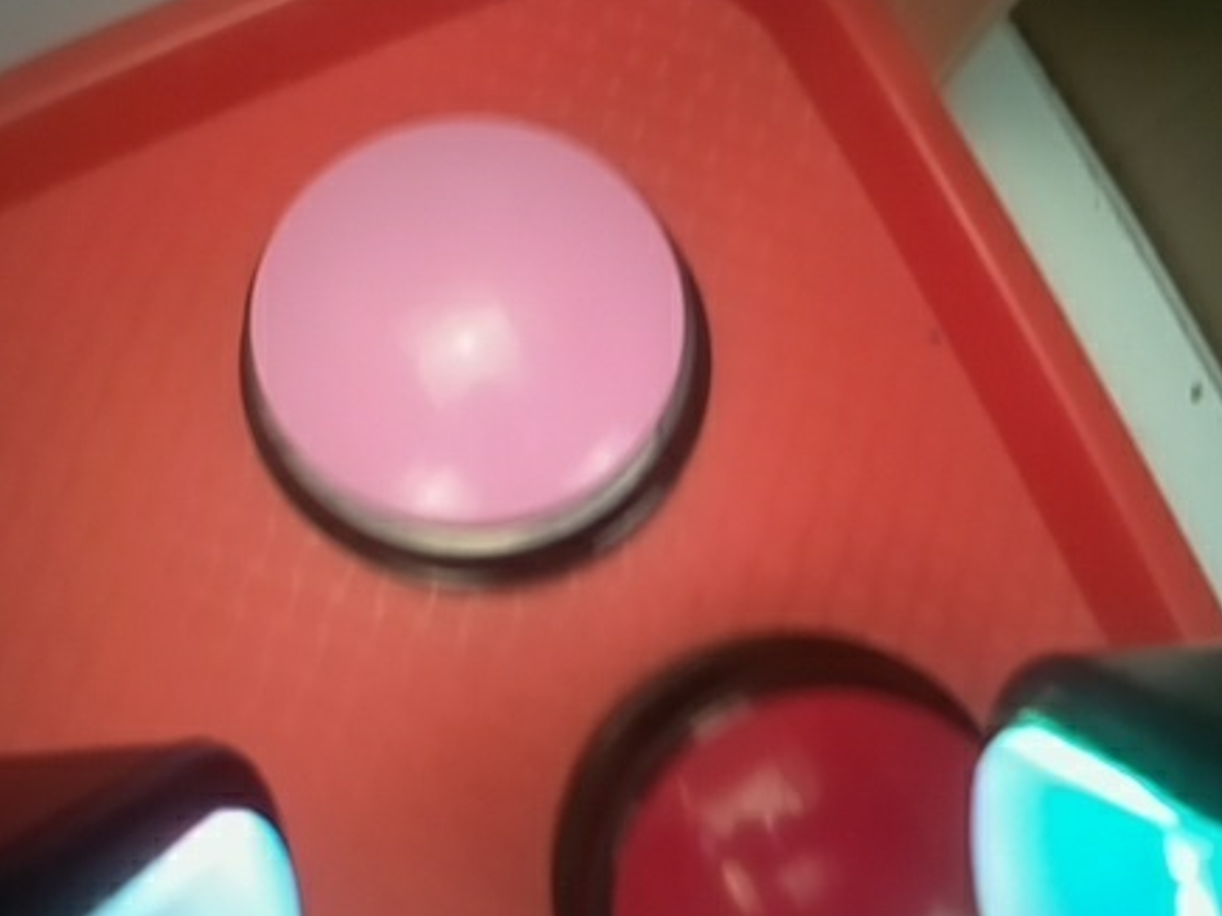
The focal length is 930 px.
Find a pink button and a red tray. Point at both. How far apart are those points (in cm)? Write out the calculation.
Pink button: pixel (473, 321), depth: about 14.9 cm
Red tray: pixel (54, 552), depth: about 16.9 cm
Gap across the image: about 9.2 cm
Depth gap = 16.9 - 14.9 = 2.0 cm
Total distance = sqrt(gap across the image^2 + depth gap^2) = sqrt(9.2^2 + 2.0^2) = 9.4 cm
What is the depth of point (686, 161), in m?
0.195
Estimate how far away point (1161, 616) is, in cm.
18.0
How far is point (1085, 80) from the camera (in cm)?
20.6
